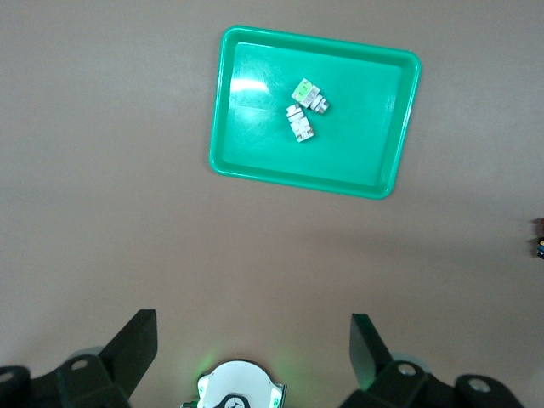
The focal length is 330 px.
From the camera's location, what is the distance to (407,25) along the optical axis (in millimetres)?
549

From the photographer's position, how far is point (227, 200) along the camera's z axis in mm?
636

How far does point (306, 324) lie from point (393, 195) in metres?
0.320

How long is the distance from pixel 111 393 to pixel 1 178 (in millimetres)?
755

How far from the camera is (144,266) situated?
0.677 meters

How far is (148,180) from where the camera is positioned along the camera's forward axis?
2.077 ft

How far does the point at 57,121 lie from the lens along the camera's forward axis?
612 millimetres

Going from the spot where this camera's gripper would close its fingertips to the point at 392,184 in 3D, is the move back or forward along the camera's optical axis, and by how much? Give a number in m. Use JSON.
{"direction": "forward", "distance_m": 0.426}

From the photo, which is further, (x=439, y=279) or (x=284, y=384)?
(x=284, y=384)

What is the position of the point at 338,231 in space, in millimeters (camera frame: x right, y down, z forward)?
(124, 46, 641)

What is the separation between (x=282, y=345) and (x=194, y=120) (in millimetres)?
497

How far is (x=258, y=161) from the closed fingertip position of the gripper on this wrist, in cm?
47.6

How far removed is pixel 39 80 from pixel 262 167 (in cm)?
43.6

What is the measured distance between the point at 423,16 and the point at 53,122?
68.6cm

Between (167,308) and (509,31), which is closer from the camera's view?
(509,31)

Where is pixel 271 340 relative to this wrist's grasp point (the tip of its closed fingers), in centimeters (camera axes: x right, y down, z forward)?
(0.4, 22.3, 54.2)

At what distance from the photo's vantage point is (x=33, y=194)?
2.129ft

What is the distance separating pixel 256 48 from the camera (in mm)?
567

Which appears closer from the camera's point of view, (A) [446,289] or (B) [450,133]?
(B) [450,133]

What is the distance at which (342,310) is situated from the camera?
682mm

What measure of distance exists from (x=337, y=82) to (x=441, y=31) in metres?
0.189

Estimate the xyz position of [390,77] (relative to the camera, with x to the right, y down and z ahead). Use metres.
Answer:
(0.201, -0.226, 0.569)

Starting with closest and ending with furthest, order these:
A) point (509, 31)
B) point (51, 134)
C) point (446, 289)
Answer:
point (509, 31), point (51, 134), point (446, 289)

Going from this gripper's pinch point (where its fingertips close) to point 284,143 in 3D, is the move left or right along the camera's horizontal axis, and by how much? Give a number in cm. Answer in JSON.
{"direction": "right", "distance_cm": 2.8}

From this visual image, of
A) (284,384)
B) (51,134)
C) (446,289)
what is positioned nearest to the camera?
(51,134)

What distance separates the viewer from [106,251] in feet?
2.205

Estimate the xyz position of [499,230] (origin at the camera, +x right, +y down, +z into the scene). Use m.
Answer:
(0.432, 0.044, 0.627)
